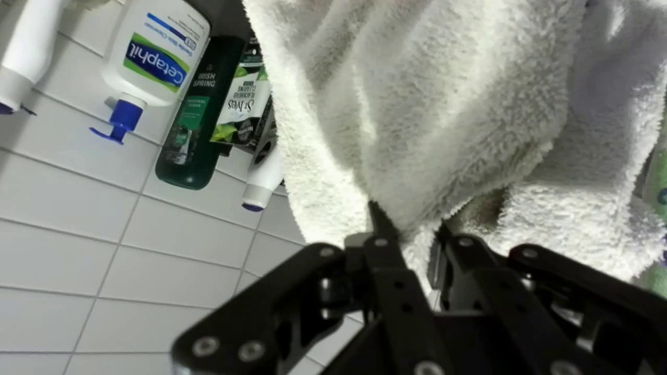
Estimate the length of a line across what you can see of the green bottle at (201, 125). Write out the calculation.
Real size ≈ 22.6 cm
Edges: (177, 186), (237, 36)
Apparent size = √((237 − 177)² + (186 − 36)²) = 162 px
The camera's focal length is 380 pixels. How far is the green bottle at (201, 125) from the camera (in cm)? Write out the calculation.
Distance = focal length × real size / apparent size = 380 × 22.6 / 162 = 53.0 cm
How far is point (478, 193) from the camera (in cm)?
13.7
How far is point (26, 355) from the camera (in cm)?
46.3
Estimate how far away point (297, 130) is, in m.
0.186
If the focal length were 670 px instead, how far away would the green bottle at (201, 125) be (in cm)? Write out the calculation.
Distance = focal length × real size / apparent size = 670 × 22.6 / 162 = 93.5 cm
